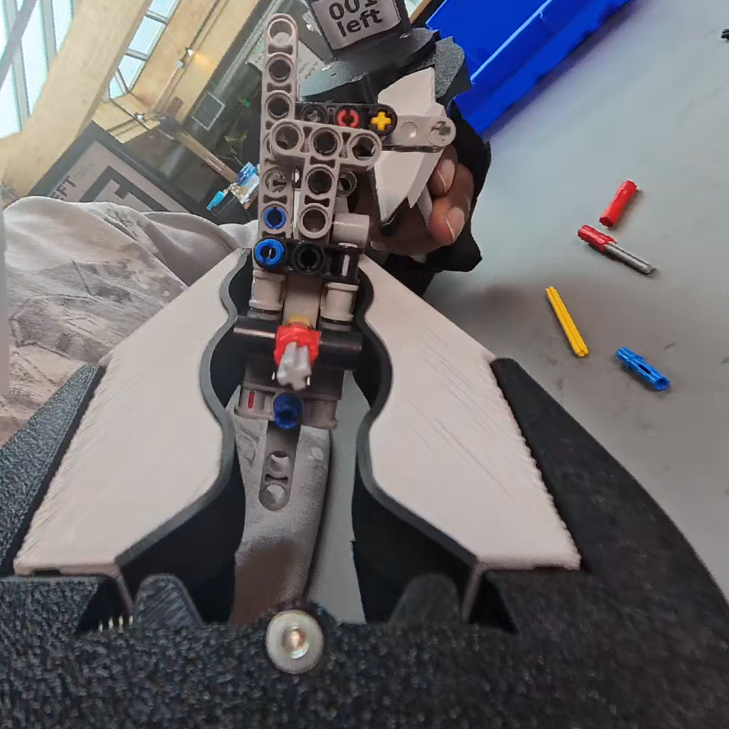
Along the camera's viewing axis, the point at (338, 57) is 11 in out.
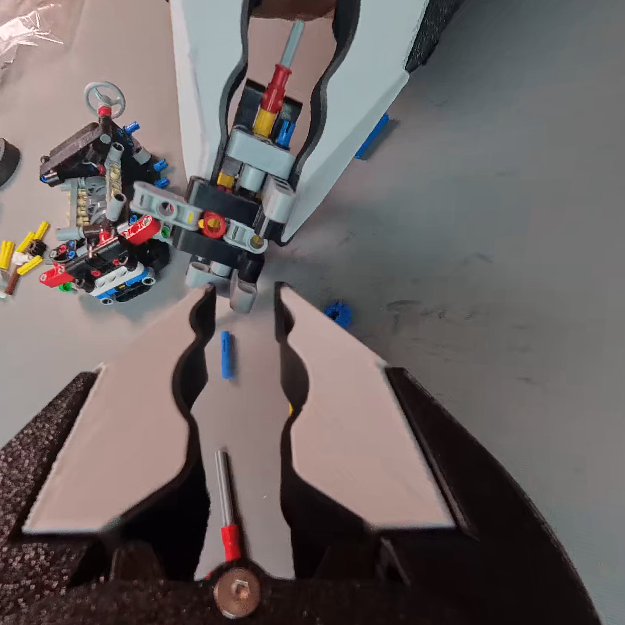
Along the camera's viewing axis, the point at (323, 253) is 8 in out.
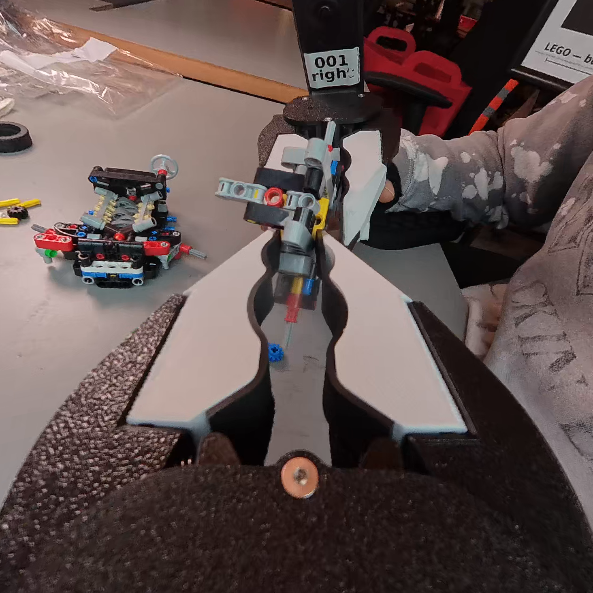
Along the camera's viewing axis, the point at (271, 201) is 5 in out.
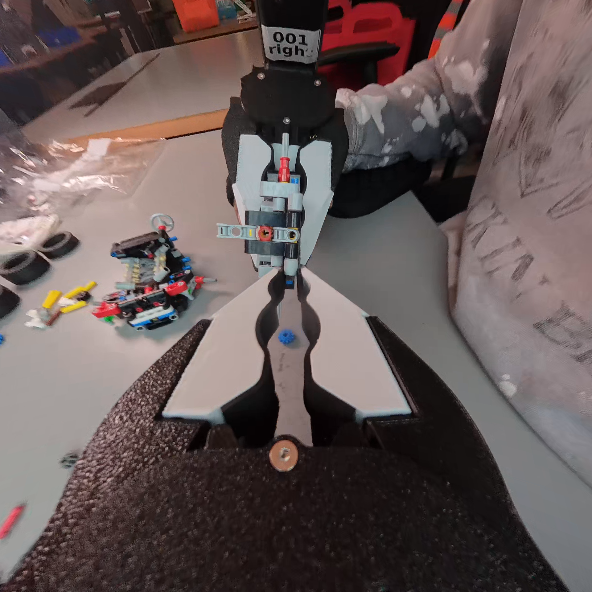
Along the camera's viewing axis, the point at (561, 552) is 5 in out.
